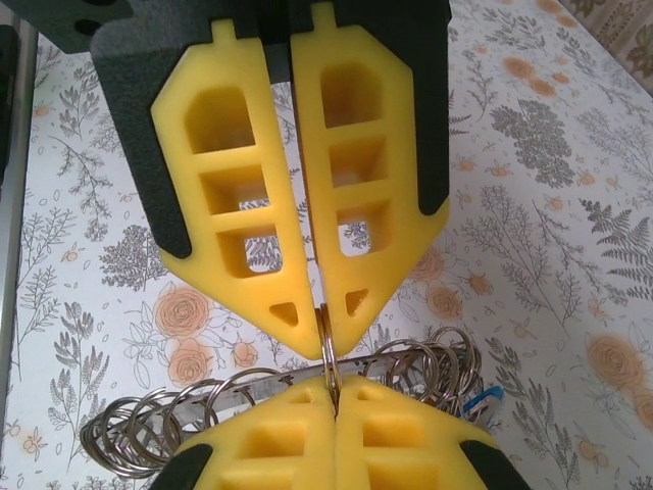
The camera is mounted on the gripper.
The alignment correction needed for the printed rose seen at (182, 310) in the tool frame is 11.0cm to the left and 9.8cm down.
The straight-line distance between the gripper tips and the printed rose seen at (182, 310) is 23.2cm.
